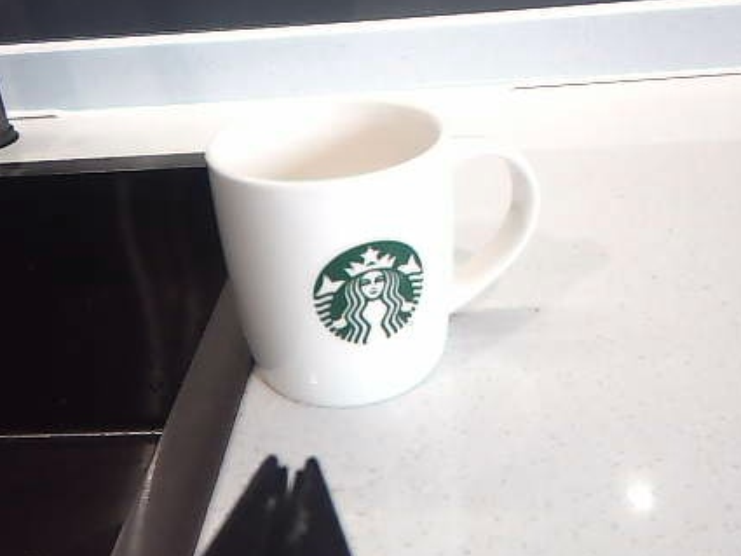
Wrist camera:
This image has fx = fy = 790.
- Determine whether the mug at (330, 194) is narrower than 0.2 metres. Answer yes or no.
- Yes
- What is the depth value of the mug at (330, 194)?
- 9.5 inches
